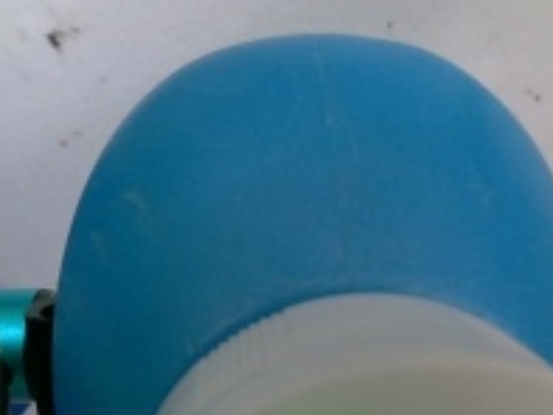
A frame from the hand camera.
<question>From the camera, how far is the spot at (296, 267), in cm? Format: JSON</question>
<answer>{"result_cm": 8.2}</answer>
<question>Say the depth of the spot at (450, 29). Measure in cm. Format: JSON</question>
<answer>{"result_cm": 26.7}</answer>
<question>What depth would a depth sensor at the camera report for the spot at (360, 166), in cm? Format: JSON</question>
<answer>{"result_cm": 9.0}</answer>
